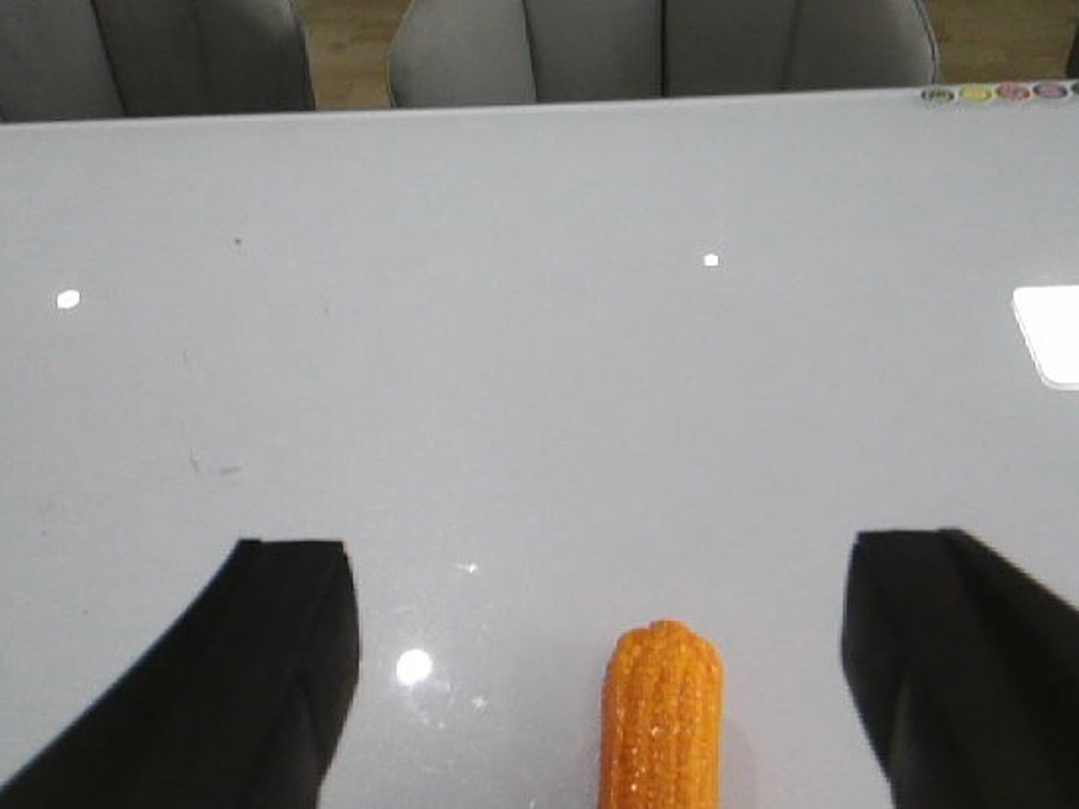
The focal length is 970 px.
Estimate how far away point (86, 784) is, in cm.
7.6
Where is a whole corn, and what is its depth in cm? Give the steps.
Location: (661, 689)
Edges: (604, 730), (719, 734)
Span in the image = sqrt((719 - 604)**2 + (734 - 730)**2) = 115 px
Actual span ~ 4.3 cm
Depth = focal length * actual span / span in the image = 970 * 4.3 / 115 = 36.3 cm
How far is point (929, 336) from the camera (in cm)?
57.0
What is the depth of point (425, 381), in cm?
56.7
